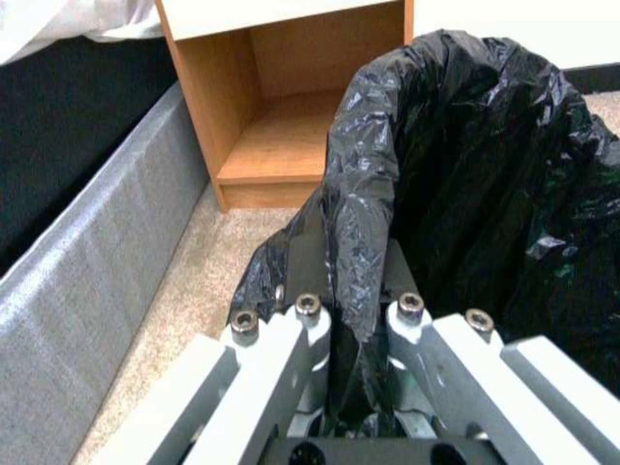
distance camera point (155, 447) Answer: 2.4 inches
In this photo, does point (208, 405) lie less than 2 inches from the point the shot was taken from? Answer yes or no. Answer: no
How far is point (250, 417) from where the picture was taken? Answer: 2.5 inches
